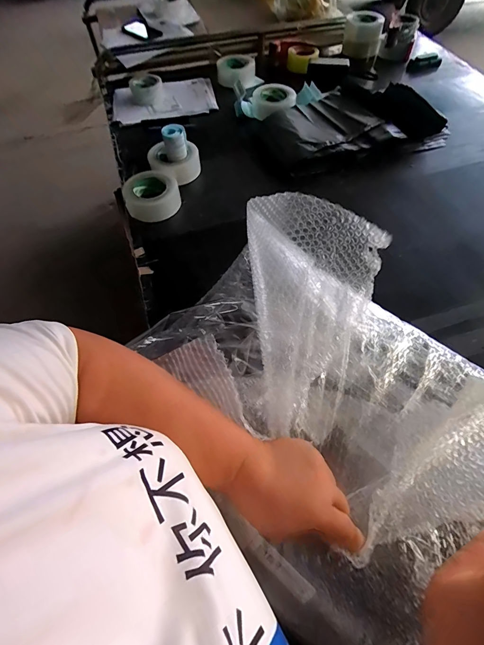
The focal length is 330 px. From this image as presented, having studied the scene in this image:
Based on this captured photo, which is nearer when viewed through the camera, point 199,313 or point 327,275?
point 327,275

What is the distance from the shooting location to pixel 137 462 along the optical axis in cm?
22.3

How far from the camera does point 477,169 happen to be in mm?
803

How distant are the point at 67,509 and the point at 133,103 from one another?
3.034ft

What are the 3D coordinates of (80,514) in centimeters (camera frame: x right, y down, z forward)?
(-8.5, 10.1, 17.3)

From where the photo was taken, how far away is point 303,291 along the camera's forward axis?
1.207 feet

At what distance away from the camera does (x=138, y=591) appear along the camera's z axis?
0.178 metres

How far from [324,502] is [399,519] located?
0.089 meters

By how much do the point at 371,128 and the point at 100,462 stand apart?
36.00 inches

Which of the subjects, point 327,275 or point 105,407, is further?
point 327,275

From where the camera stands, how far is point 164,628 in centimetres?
17.7

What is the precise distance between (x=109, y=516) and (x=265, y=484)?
143mm

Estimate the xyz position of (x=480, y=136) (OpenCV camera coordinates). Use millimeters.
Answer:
(632, -494, 868)

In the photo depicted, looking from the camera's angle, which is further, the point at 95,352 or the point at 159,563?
the point at 95,352

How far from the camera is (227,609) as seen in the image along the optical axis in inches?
7.80

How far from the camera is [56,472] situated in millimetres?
180

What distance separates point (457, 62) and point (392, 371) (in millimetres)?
1189

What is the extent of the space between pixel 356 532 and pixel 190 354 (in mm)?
226

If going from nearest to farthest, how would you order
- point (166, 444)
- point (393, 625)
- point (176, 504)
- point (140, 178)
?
point (176, 504) < point (166, 444) < point (393, 625) < point (140, 178)

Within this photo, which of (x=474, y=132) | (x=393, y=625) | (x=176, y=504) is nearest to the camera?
(x=176, y=504)

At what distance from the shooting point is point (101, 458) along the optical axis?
20.8cm

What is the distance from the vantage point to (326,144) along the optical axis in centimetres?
77.4

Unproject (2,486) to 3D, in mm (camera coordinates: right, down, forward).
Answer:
(-114, 78, 156)
